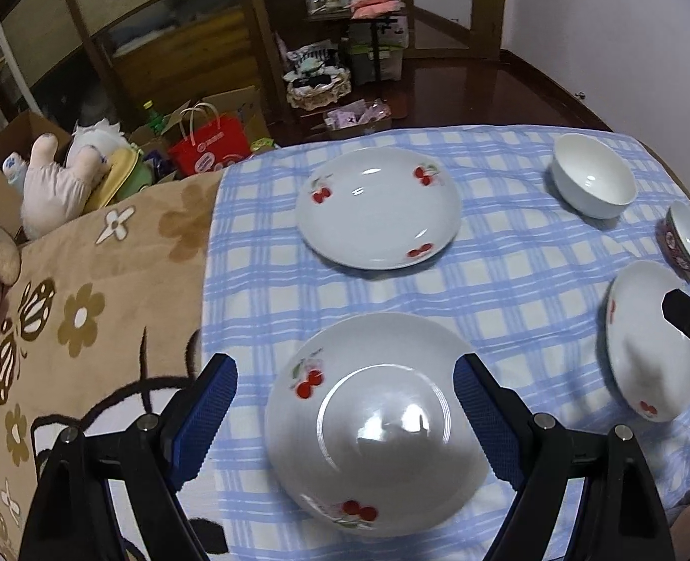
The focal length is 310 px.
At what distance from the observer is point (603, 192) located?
1.022ft

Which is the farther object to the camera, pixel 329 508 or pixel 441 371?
pixel 441 371

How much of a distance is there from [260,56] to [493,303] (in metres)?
1.244

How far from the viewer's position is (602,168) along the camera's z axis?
1.011ft

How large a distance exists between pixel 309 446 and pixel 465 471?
0.129 meters

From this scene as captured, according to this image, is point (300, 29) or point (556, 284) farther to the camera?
point (300, 29)

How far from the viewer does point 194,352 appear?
28.6 cm

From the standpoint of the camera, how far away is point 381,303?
11.56 inches

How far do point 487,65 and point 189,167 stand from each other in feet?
6.438

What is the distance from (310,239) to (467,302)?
0.569ft

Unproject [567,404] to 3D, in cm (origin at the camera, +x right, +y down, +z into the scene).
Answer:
(20.2, 11.4, 21.0)

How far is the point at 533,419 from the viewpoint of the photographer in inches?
2.69

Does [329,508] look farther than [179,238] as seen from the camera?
No

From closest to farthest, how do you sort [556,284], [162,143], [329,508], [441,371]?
[329,508], [441,371], [556,284], [162,143]

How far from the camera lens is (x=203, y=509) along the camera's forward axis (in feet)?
0.676

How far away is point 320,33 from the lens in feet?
3.659

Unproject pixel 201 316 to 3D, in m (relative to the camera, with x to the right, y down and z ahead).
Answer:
(-0.154, 0.039, 0.307)

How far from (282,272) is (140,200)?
32.3cm

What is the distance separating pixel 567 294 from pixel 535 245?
0.215 ft

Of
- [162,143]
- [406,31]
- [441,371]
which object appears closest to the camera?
[441,371]

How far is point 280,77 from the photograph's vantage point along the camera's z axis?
1.062 m

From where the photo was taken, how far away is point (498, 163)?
1.227 ft

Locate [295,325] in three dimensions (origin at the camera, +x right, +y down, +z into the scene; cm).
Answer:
(-4.6, 4.2, 28.3)
